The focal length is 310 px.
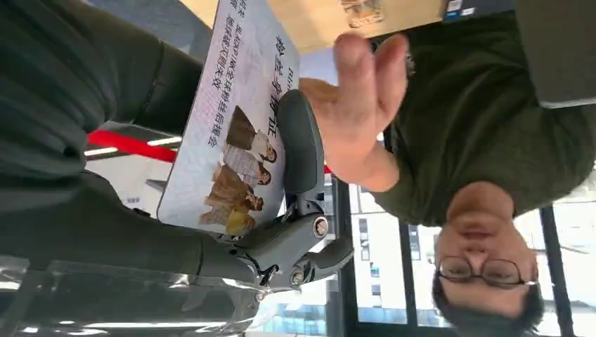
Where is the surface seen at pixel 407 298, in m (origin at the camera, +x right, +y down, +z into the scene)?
(1.218, 1.425, 3.362)

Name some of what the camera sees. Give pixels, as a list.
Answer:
- white card [228, 119]

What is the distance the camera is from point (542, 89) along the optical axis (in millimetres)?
196

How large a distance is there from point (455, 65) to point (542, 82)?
0.600 m

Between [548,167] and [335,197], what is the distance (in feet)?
9.860

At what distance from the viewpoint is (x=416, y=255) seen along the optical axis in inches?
135.11

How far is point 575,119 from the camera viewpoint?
0.612 metres

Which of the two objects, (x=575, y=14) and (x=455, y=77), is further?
(x=455, y=77)

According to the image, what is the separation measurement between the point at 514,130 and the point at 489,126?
4.8 centimetres

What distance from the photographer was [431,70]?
76.1 cm

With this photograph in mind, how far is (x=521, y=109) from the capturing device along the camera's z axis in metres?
0.644

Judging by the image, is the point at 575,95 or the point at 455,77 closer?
the point at 575,95

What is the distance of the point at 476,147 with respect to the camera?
0.675 m

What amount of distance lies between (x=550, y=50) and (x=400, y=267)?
3611 mm

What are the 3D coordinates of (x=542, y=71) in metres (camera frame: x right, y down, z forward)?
(0.162, -0.066, 0.199)

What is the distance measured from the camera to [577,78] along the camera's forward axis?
0.191 m

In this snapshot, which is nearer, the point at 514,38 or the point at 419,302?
the point at 514,38

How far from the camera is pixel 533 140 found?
0.630 m
